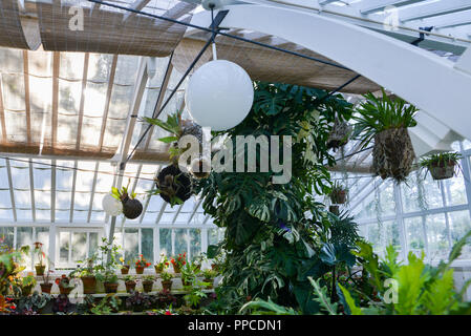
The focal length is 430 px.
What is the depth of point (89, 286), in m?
8.164
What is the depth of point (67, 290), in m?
7.934
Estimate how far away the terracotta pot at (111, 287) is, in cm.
829.7
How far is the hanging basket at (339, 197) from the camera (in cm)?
708.0
